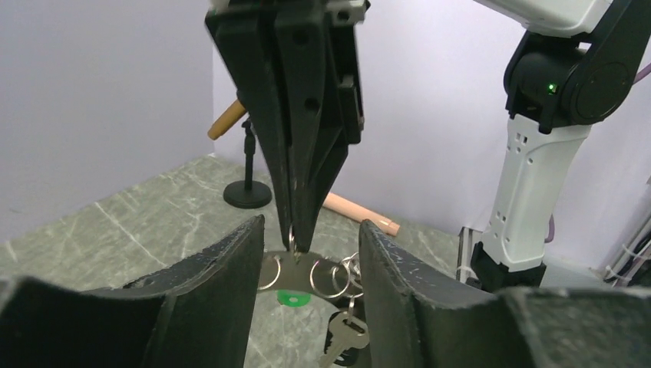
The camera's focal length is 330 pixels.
In terms of distance from the camera, does the point at 130,225 exceed the point at 438,170? Answer yes or no. no
The point at 31,174 and the point at 546,88: which one is nearer to the camera? the point at 546,88
Can you tell me whether the point at 180,73 or the point at 292,226 is closer to the camera? the point at 292,226
Quick one: depth of the point at 388,223? A rough figure will do. 28 inches
